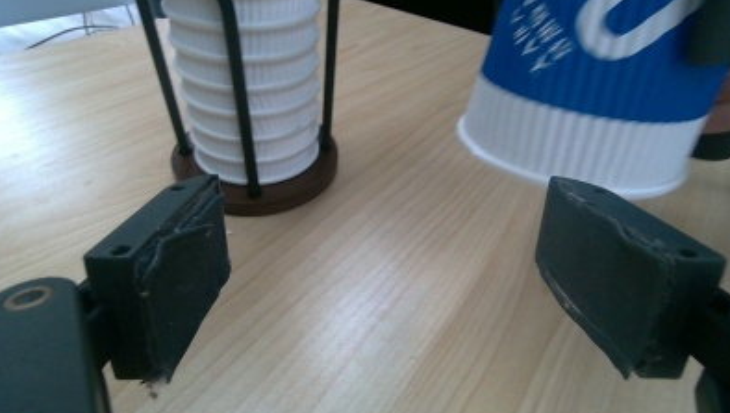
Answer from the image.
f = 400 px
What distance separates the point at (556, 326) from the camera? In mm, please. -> It's 195 millimetres away.
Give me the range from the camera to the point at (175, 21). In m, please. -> Estimated at 0.184 metres.
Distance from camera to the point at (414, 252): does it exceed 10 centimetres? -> yes
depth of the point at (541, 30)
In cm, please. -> The depth is 11.6 centimetres.
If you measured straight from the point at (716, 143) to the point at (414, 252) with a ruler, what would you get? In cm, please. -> Approximately 15.3 centimetres.
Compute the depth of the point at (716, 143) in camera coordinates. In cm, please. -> 19.2 centimetres.
